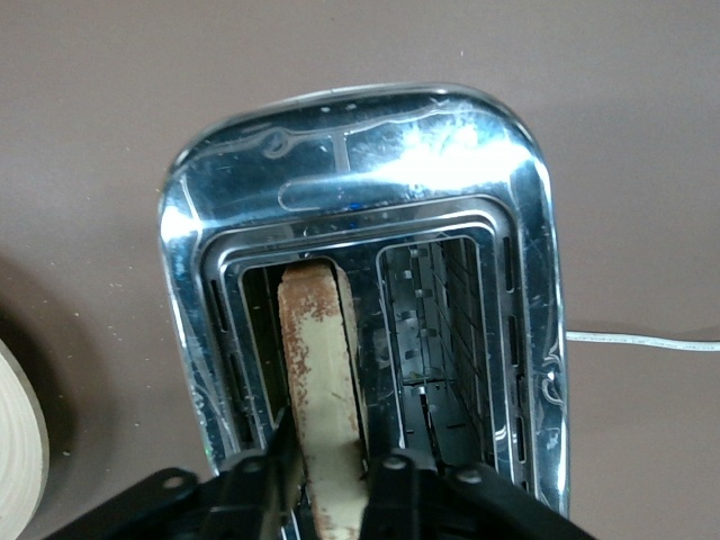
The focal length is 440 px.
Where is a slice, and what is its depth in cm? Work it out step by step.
Pixel: (324, 383)
Edge pixels: (291, 405), (357, 396)
Apparent size = √((357 − 291)² + (405 − 396)²) = 67 px
Actual size ≈ 2.2 cm
Depth = focal length × actual size / apparent size = 440 × 2.2 / 67 = 14.4 cm
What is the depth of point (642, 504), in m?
0.395
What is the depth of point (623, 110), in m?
0.314
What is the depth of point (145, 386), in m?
0.372
